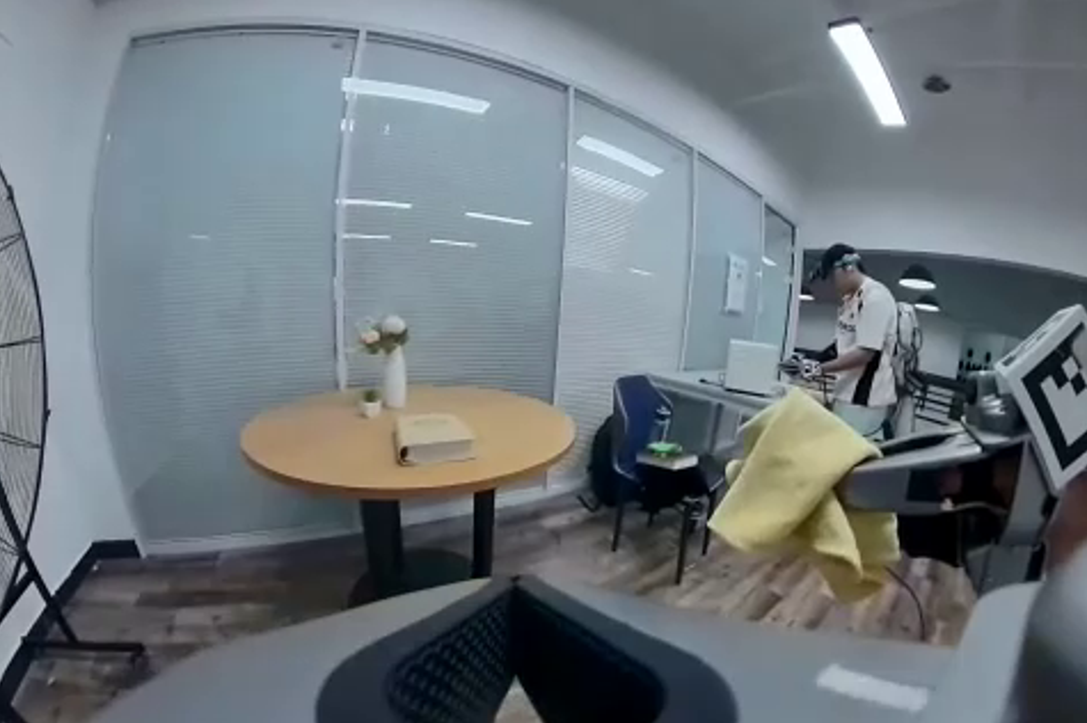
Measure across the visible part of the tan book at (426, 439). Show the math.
True span ≈ 15.7 cm
Edges: (397, 439), (472, 439)
Span in pixels = 472 - 397 = 75 px
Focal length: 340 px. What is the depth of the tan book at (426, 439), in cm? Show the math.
Distance from the camera = focal length × true span / span in pixels = 340 × 15.7 / 75 = 71.2 cm
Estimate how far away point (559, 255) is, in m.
1.698
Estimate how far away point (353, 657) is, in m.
0.059
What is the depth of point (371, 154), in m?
1.176
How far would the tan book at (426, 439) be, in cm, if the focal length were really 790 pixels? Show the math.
Distance from the camera = focal length × true span / span in pixels = 790 × 15.7 / 75 = 165.4 cm
